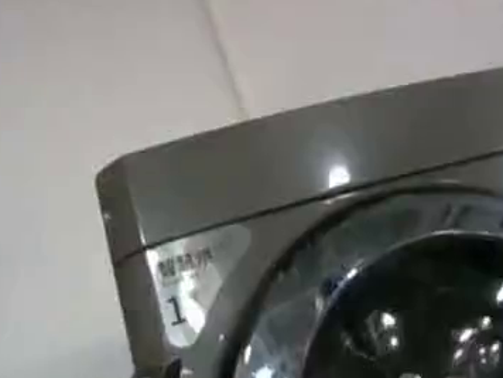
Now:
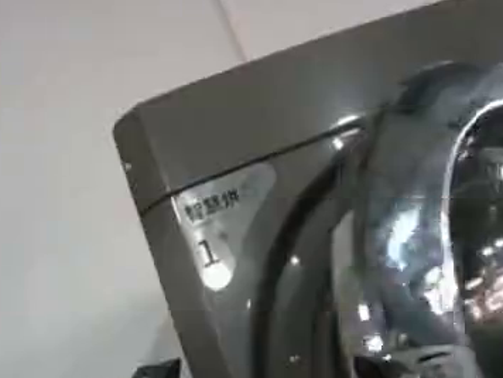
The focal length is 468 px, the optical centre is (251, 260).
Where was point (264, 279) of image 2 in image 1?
[232, 342]
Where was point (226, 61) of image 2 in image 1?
[225, 113]
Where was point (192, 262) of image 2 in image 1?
[160, 318]
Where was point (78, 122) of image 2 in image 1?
[73, 153]
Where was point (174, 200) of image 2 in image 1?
[149, 254]
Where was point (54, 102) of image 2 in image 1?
[51, 132]
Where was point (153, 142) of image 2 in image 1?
[134, 194]
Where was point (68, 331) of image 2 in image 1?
[40, 363]
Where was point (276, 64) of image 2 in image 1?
[261, 127]
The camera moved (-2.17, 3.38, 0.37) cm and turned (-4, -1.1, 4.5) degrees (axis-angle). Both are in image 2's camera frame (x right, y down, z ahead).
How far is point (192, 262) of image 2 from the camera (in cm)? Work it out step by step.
Same point in image 1: (160, 318)
Lens distortion: small
With the camera's turn undone = (160, 318) rotated by (4, 1.1, -4.5) degrees = (173, 291)
Shift in y = 291 - 262 = 29 px
Pixels from centre = 291 - 260 = 31 px
Depth = (focal length * move down - pixels from centre * move ahead) / shift = (468 * 3.38 - 31 * 0.37) / 29 = (1581.84 - 11.47) / 29 = 1570.37 / 29 = 54.2 cm
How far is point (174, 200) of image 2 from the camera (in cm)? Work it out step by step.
Same point in image 1: (149, 254)
Lens distortion: small
With the camera's turn undone = (149, 254) rotated by (4, 1.1, -4.5) degrees = (157, 229)
Shift in y = 229 - 200 = 29 px
Pixels from centre = 229 - 260 = -31 px
Depth = (focal length * move down - pixels from centre * move ahead) / shift = (468 * 3.38 - (-31) * 0.37) / 29 = (1581.84 - (-11.47)) / 29 = 1593.31 / 29 = 54.9 cm
